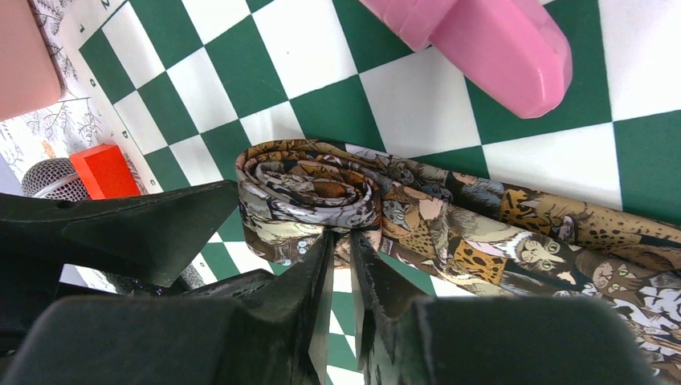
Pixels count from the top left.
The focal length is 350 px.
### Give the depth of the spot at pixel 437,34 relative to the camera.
9 cm

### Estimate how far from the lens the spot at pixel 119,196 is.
26 cm

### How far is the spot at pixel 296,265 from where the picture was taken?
10 cm

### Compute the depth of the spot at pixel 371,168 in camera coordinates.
14 cm

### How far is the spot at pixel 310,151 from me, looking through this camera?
15 cm

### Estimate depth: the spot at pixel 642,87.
9 cm

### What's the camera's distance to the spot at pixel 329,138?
15 cm

